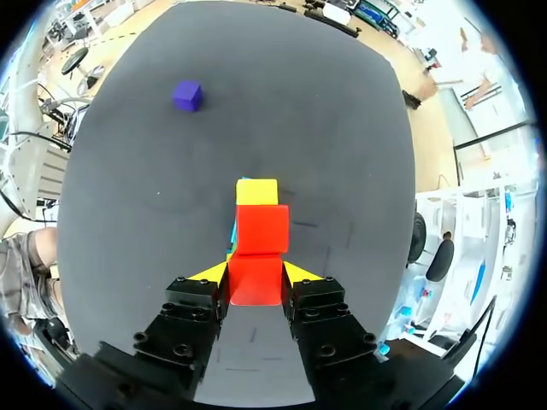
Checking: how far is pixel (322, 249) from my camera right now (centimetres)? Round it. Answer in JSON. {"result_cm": 23}
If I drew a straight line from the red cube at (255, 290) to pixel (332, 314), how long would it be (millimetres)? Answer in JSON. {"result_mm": 50}
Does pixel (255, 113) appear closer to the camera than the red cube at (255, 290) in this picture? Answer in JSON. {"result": false}
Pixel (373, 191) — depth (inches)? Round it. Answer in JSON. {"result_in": 10}
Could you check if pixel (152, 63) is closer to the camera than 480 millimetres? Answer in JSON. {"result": true}
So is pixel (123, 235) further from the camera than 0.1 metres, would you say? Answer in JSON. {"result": true}
